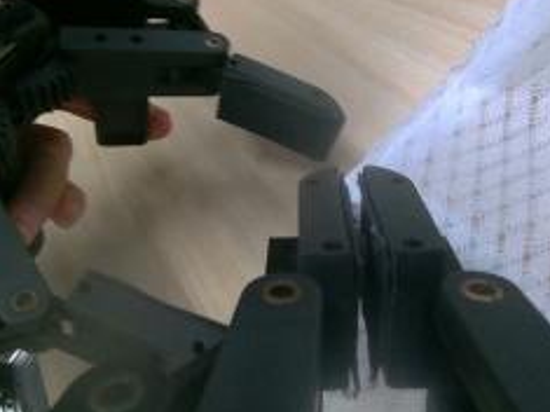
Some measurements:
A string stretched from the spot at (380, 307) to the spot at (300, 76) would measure 14.0 centimeters.
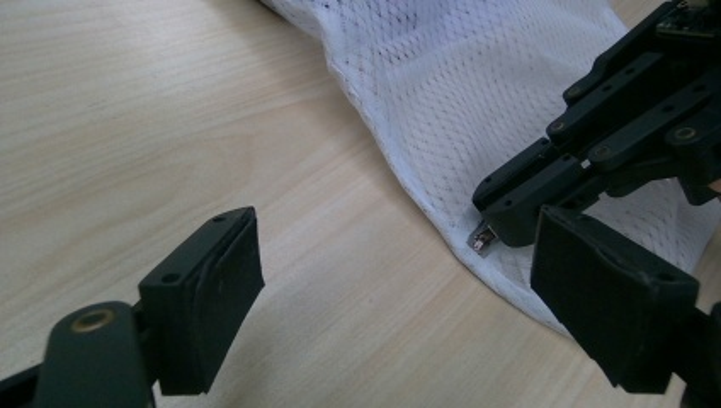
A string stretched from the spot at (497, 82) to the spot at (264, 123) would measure 14.8 centimeters.
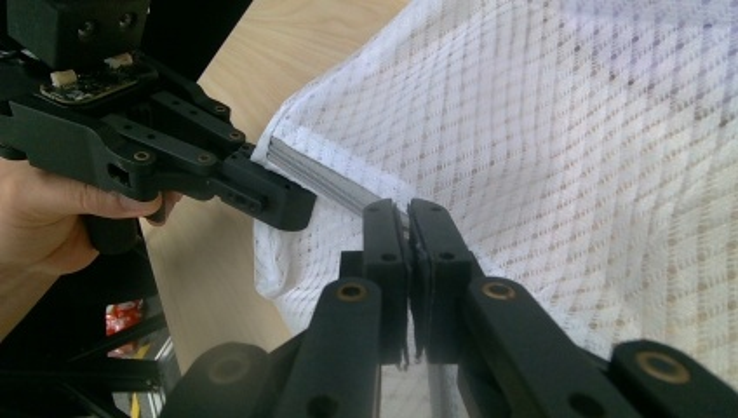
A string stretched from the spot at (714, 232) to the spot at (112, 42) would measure 20.1 centimeters.
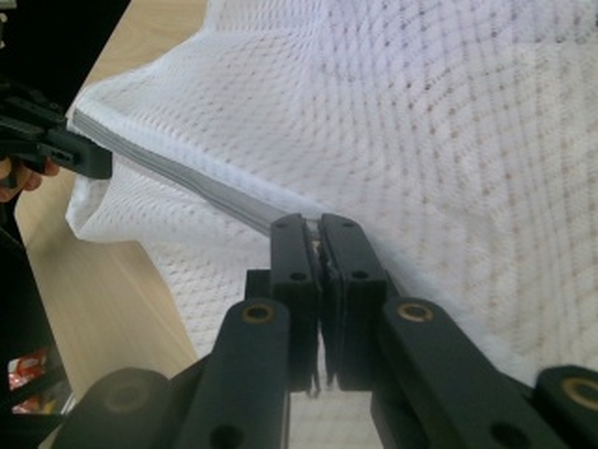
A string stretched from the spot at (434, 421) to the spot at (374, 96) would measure 13.7 centimeters.
